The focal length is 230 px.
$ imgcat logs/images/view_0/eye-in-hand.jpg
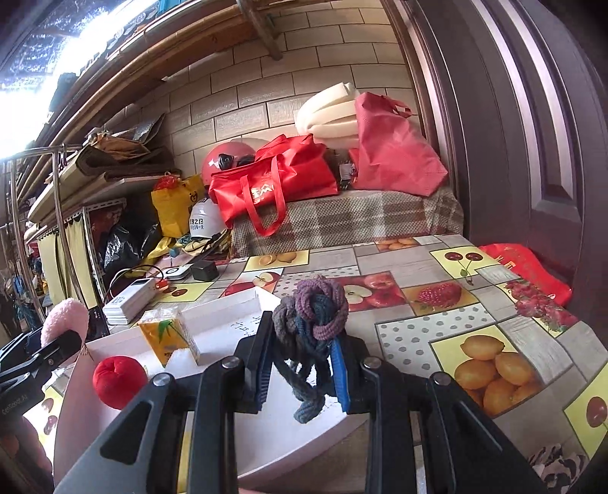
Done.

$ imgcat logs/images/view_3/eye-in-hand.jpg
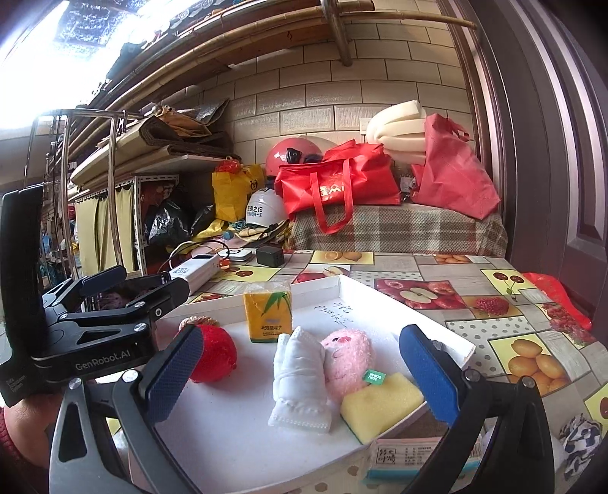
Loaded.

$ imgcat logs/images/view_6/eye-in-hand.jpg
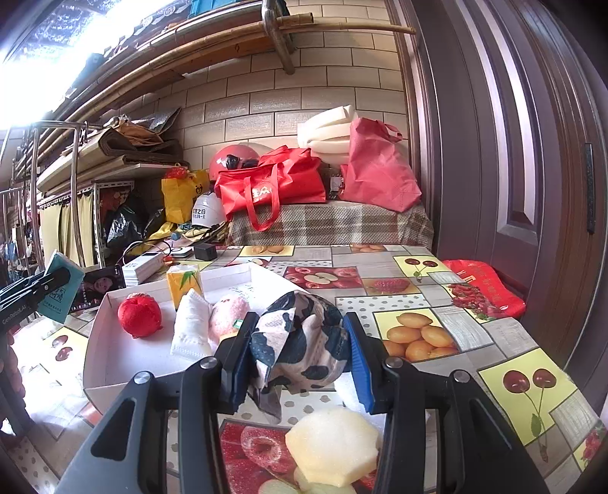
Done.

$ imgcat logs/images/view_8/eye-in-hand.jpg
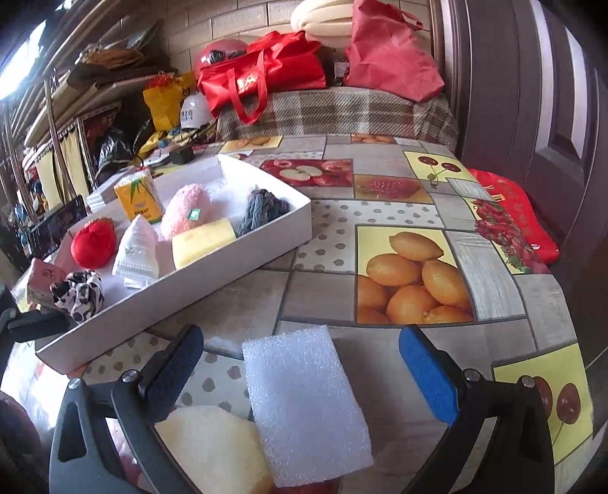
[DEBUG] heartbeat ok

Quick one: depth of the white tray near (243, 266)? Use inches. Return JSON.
{"result_in": 7.5}

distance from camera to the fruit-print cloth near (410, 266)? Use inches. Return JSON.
{"result_in": 7.5}

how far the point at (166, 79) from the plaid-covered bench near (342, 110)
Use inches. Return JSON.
{"result_in": 28.7}

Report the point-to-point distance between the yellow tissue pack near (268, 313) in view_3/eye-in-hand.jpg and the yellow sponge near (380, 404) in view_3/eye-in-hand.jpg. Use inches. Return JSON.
{"result_in": 6.1}

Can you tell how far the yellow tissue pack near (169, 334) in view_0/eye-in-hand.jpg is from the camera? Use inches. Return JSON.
{"result_in": 8.5}

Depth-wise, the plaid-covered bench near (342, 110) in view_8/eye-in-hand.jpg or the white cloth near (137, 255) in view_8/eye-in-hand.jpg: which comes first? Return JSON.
{"result": "white cloth"}

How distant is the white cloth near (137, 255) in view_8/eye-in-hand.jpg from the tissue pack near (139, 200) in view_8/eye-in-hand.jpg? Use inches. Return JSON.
{"result_in": 4.4}

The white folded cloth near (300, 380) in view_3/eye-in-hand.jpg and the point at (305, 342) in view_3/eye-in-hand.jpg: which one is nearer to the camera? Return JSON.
{"result": "white folded cloth near (300, 380) in view_3/eye-in-hand.jpg"}

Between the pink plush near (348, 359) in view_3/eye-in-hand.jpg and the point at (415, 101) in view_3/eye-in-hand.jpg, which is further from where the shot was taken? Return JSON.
{"result": "point at (415, 101) in view_3/eye-in-hand.jpg"}

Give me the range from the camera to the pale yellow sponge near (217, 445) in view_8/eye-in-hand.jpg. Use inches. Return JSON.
{"result_in": 3.1}

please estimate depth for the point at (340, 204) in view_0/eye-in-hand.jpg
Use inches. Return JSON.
{"result_in": 26.1}

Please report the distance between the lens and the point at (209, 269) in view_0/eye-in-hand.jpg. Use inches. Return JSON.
{"result_in": 20.6}

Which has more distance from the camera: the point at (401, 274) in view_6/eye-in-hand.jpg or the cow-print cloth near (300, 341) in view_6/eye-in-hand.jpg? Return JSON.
{"result": "point at (401, 274) in view_6/eye-in-hand.jpg"}

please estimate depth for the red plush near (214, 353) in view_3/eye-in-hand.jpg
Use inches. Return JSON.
{"result_in": 7.5}

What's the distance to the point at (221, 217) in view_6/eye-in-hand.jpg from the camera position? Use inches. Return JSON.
{"result_in": 38.1}

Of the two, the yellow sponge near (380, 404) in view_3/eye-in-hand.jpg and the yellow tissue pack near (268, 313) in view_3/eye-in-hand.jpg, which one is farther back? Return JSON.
{"result": "yellow tissue pack"}

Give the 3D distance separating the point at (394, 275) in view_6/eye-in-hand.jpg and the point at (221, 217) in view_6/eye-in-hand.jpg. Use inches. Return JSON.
{"result_in": 30.1}

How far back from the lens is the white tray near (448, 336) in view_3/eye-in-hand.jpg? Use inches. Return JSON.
{"result_in": 8.0}

